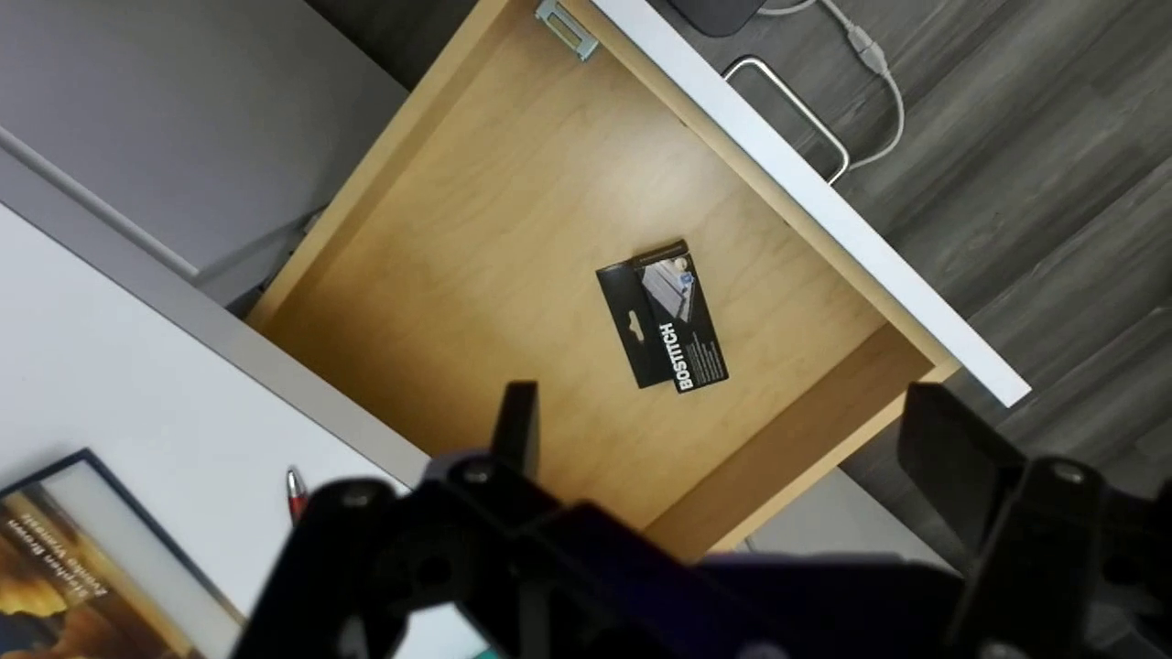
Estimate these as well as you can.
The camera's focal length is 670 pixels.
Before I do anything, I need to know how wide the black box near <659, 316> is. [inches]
2.9 in
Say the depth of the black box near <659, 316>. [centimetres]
50.9 cm
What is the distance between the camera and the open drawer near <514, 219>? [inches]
19.8 in
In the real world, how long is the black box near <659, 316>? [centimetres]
11.5 cm
